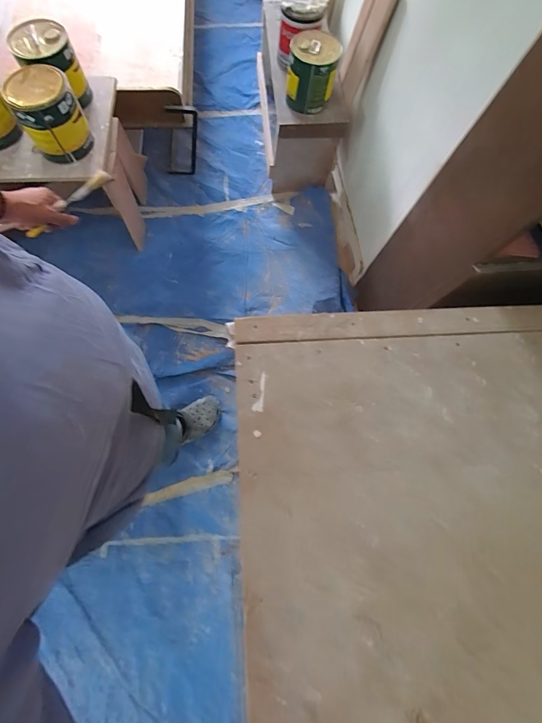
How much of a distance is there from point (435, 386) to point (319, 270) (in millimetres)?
905

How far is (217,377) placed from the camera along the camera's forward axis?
1457 millimetres

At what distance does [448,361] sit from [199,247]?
1.129 m

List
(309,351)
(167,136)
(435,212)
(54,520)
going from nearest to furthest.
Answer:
1. (54,520)
2. (309,351)
3. (435,212)
4. (167,136)

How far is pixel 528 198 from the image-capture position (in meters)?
0.618

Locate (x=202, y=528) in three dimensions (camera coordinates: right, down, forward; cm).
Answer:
(-22.8, 51.0, 137.6)

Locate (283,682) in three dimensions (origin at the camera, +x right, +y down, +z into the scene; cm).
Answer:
(1.3, 40.2, 60.5)

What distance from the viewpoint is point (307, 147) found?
1.314m

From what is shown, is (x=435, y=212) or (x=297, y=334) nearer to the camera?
(x=297, y=334)

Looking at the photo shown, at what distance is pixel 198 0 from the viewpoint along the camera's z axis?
5.349 ft

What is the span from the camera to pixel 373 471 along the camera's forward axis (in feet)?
2.224

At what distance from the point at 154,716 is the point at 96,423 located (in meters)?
1.335

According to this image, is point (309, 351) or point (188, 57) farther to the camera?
point (188, 57)

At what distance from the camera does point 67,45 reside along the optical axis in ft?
2.788

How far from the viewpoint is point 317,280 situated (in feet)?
4.962

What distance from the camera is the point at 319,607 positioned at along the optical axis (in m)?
0.629

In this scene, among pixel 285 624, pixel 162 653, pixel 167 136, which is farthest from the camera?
pixel 167 136

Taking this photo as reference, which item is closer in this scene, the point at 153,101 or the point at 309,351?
the point at 309,351

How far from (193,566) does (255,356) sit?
0.939 meters

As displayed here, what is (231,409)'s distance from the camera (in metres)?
1.429

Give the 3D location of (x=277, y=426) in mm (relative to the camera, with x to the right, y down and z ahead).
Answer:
(8, 97, 689)

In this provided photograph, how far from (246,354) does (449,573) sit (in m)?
0.442

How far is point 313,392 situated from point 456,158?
0.610 meters
